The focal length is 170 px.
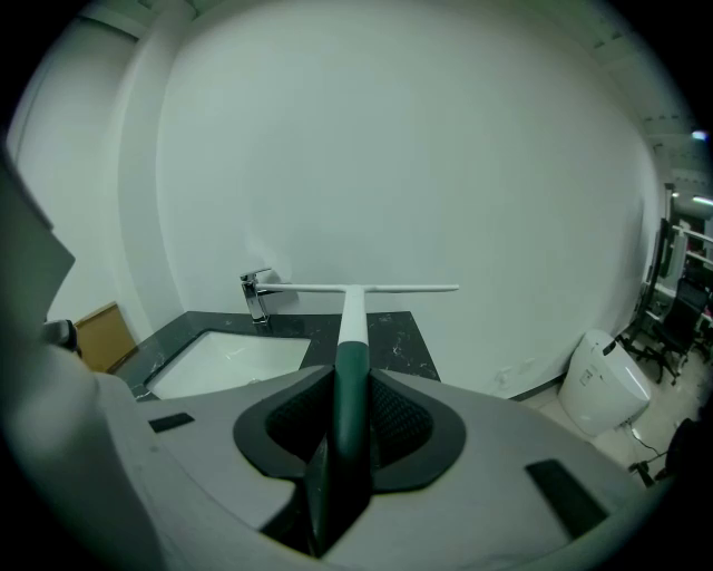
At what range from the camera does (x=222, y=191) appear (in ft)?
1.423

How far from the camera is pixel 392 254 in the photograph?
47.5 cm

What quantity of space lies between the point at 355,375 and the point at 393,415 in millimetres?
36

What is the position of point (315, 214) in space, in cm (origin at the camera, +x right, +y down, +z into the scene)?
(-11.1, -19.3, 45.3)

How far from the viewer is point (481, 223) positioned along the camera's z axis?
1.377 feet

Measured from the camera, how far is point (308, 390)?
74mm

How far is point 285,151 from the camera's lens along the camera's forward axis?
1.287ft

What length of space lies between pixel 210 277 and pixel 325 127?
66.4cm

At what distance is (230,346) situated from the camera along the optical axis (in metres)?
0.480

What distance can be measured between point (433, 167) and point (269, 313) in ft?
2.318

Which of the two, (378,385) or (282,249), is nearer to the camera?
(378,385)

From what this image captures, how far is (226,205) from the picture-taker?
45.1 cm

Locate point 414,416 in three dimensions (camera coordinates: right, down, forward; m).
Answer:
(0.025, 0.056, 0.057)

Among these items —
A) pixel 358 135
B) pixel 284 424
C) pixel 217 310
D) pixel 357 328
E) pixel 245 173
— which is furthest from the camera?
pixel 217 310

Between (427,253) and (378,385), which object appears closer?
(378,385)

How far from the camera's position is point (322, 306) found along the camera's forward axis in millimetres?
546

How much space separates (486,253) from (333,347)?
53.1 cm
